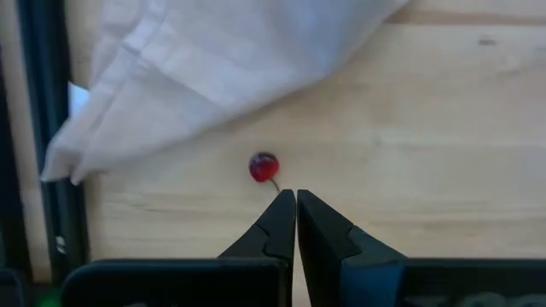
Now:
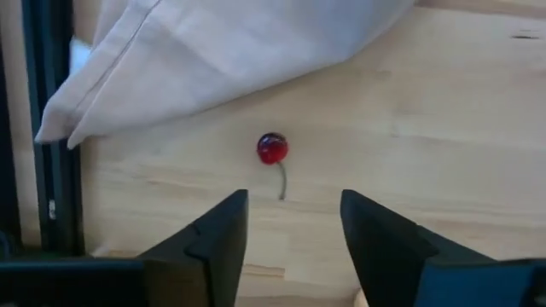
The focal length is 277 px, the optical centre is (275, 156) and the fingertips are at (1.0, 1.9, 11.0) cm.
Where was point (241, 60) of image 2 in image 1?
[226, 89]
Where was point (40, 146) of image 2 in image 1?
[47, 185]
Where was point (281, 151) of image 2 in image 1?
[272, 168]
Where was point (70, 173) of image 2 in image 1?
[75, 209]
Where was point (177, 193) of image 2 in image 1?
[178, 217]
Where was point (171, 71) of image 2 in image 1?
[164, 103]
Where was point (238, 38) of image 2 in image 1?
[222, 68]
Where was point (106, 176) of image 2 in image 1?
[109, 207]
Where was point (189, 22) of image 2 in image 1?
[176, 57]
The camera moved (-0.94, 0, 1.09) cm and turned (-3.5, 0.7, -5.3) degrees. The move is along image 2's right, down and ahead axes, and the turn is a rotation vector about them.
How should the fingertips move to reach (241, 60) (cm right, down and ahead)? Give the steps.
Match in image 1: (226, 89)
Lens distortion: small
Without the rotation = (226, 89) rotated by (3.5, -0.7, 5.3) degrees = (229, 66)
Disparity in x = 229 − 241 = -12 px
Pixels from centre = 229 − 275 = -46 px
Depth = (focal length × move right − pixels from centre × move ahead) / disparity = (277 × (-0.94) − (-46) × 1.09) / (-12) = (-260.38 − (-50.14)) / (-12) = -210.24 / (-12) = 17.5 cm
Right of the camera = (x − centre x) × depth / focal length = (241 − 275) × 17.5 / 277 = -2.1 cm
Down from the camera = (y − centre y) × depth / focal length = (60 − 156) × 17.5 / 277 = -6.1 cm
Offset = (right, down, depth) − fingertips = (-2.1, -6.1, 17.5) − (1.0, 1.9, 11.0) = (-3.1, -8.0, 6.5) cm
Is that point where the fingertips would close? no
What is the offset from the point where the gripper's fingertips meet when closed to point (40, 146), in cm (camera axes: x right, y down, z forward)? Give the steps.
Match in image 1: (47, 185)
Lens distortion: small
Without the rotation = (47, 185) rotated by (3.5, -0.7, 5.3) degrees = (41, 147)
Disparity in x = 41 − 40 = 1 px, too small to triangulate
Depth by eye ≈ 20.0 cm
Right of the camera ≈ -17.2 cm
Down from the camera ≈ -0.7 cm
Offset = (right, down, depth) − fingertips = (-17.2, -0.7, 20.0) − (1.0, 1.9, 11.0) = (-18.2, -2.6, 9.0) cm
Is that point where the fingertips would close? no
